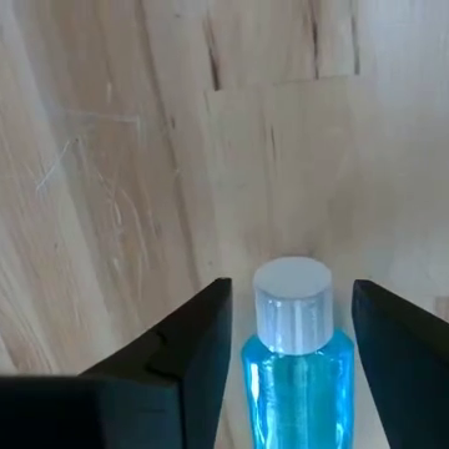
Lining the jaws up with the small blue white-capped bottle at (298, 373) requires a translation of 0 inches to the right and 1 inch down.
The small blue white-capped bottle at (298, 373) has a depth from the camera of 4 inches.
